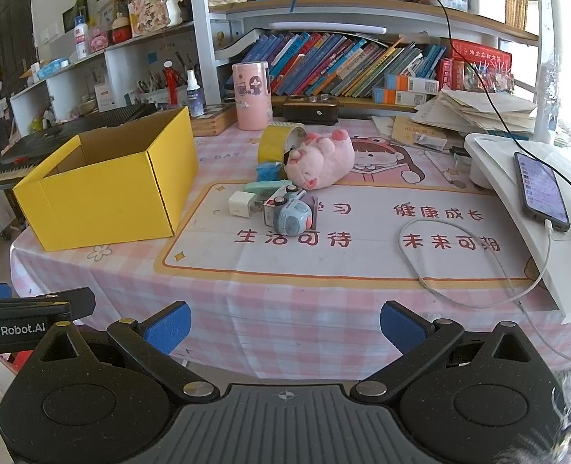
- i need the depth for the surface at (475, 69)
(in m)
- 0.606 m
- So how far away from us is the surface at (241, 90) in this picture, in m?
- 0.614 m
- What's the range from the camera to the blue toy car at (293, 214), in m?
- 0.323 m
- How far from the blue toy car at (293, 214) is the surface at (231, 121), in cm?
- 50.2 cm
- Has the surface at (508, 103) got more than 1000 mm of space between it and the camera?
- No
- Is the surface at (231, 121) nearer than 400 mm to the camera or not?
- No
